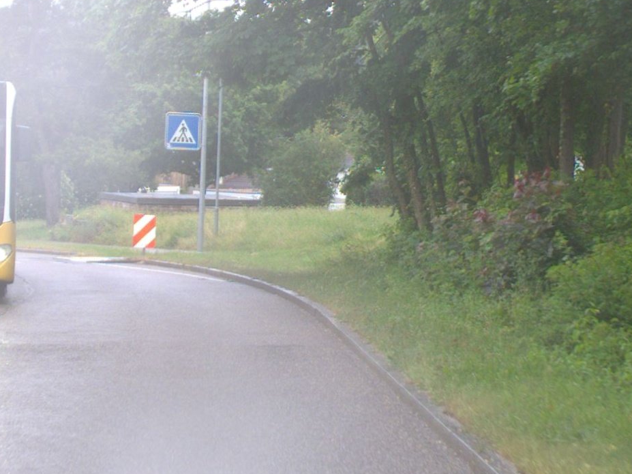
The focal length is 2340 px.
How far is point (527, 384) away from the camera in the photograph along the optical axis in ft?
51.6

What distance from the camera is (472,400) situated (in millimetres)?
14703

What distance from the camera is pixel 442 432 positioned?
564 inches

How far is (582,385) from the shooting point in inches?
597

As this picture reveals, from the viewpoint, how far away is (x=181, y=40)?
38848 mm

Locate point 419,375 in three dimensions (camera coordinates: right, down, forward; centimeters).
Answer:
(78, 103, 1754)

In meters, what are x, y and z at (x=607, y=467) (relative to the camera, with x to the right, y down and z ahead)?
(1.38, 1.09, 11.14)

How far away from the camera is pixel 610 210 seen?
29704 millimetres

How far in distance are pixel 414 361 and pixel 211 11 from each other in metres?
21.8

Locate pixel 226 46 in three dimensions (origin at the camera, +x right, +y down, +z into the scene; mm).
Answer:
(-1334, -2829, 34779)

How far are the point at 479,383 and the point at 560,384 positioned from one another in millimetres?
553

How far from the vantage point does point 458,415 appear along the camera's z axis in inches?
567

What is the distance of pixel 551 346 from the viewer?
1900 centimetres

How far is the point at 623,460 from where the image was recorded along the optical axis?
37.1 ft
